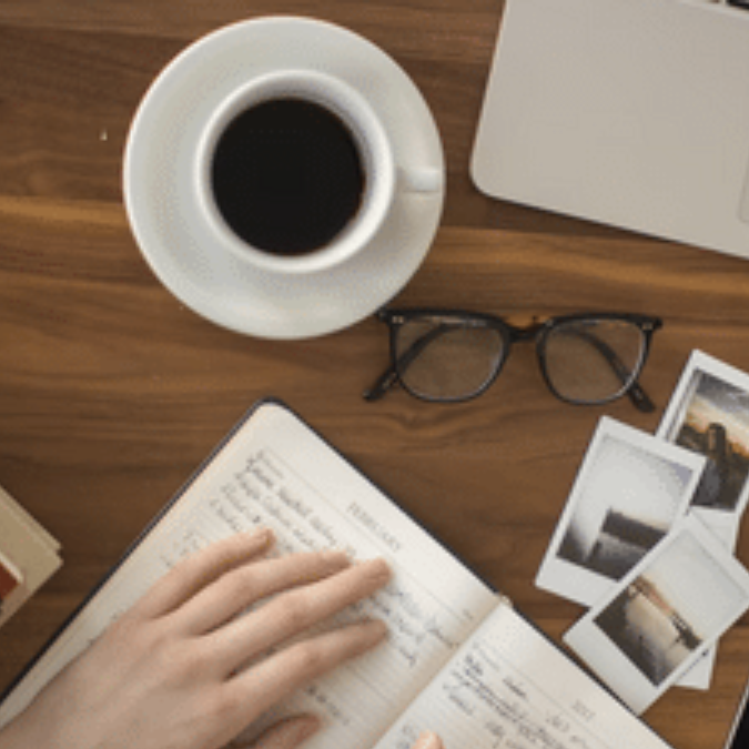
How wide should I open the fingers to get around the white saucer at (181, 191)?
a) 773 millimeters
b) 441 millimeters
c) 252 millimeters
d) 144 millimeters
d)
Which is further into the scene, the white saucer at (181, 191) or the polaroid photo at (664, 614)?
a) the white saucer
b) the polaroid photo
b)
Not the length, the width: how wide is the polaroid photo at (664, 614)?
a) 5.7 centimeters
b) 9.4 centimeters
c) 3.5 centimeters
a)
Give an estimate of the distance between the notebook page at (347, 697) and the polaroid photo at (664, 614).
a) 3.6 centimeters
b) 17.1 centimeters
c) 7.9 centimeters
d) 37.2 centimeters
b)
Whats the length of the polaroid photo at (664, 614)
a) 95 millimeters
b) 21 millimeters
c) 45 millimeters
a)
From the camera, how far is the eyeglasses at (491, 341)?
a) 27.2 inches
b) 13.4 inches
a)
